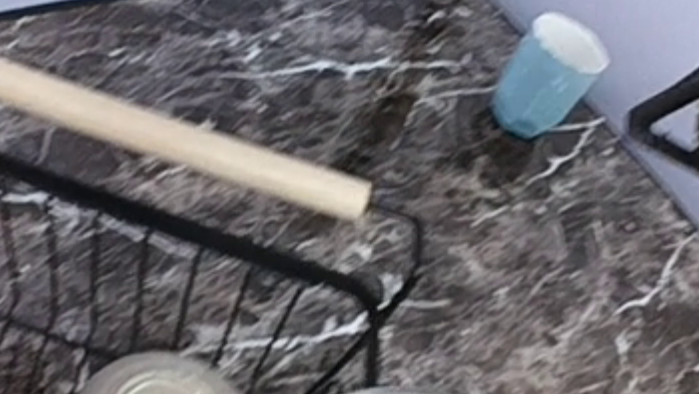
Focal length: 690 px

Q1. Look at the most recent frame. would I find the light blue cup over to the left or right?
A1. Right.

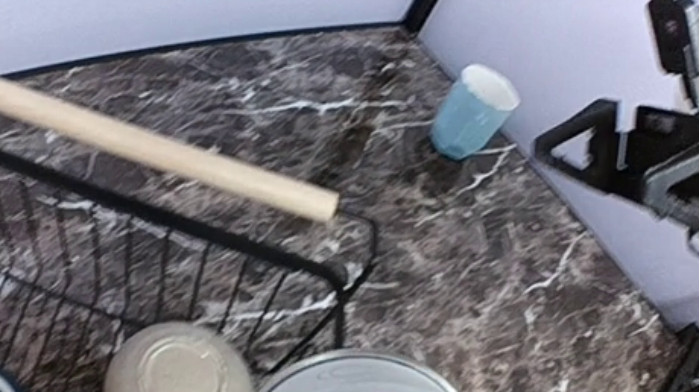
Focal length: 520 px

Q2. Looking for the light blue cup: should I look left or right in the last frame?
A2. Right.

